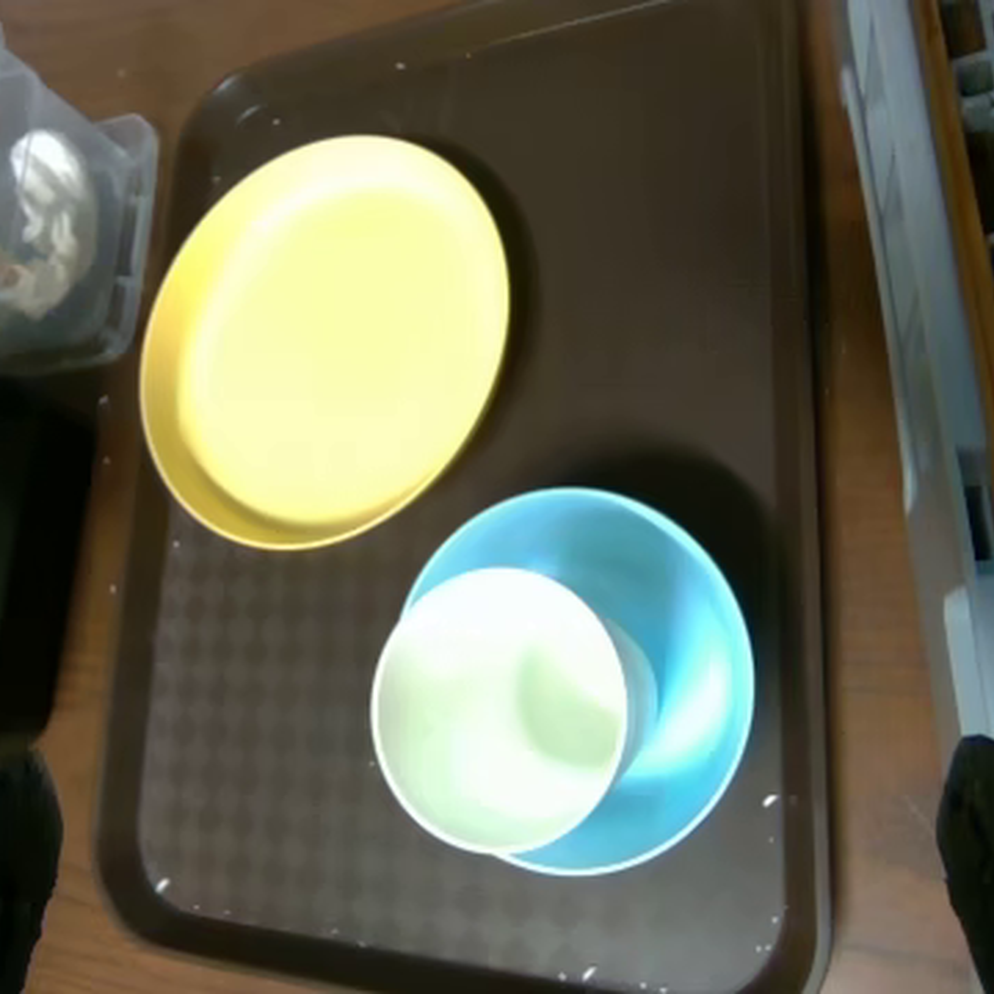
Determine whether the white bowl at x=509, y=686 is narrower than 0.1 m.
Options: No | Yes
Yes
Of the blue bowl at x=583, y=537 and the white bowl at x=509, y=686, which one is farther from the camera?
Options: the white bowl | the blue bowl
the blue bowl
how far is it the blue bowl at x=583, y=537 to the white bowl at x=509, y=686
Options: 0.038 m | 0.019 m | 0.078 m
0.078 m
